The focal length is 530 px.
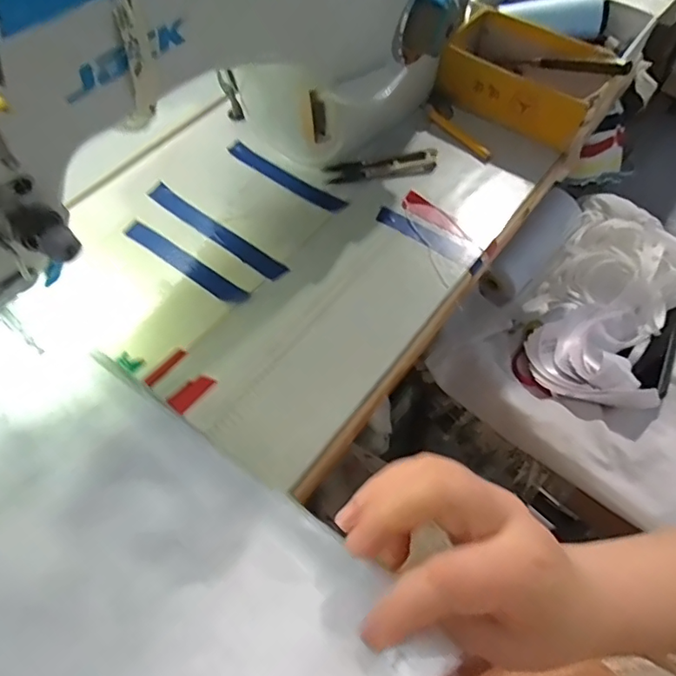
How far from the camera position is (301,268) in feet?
1.37

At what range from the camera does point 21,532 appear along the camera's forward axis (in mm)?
304

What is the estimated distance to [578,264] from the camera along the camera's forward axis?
0.70 metres

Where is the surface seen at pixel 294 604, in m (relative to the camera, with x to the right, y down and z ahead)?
(-0.019, 0.118, 0.236)

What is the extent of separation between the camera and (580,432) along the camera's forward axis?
0.58m

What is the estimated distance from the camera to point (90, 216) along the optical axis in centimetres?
43.8

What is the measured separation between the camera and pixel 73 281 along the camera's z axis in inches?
15.85

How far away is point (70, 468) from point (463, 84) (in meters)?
0.46

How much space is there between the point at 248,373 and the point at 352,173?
0.21 m

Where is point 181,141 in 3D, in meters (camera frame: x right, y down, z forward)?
(-0.145, -0.182, 0.495)

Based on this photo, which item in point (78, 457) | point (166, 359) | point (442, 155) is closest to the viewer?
point (78, 457)

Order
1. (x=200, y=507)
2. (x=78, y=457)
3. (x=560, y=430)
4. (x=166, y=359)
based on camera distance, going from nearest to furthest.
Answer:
(x=200, y=507)
(x=78, y=457)
(x=166, y=359)
(x=560, y=430)

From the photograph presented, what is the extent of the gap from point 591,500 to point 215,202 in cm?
49.1

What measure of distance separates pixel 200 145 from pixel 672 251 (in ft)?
1.98

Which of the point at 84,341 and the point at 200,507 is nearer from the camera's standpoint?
the point at 200,507

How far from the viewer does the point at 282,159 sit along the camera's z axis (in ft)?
1.61

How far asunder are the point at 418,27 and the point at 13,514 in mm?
431

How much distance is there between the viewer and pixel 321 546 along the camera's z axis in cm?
24.6

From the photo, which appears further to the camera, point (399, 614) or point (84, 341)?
point (84, 341)

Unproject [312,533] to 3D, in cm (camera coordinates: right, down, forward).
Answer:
(-1.2, 9.1, 24.9)

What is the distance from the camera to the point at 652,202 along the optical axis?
1669mm

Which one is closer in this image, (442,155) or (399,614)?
(399,614)

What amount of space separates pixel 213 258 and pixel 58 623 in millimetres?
261
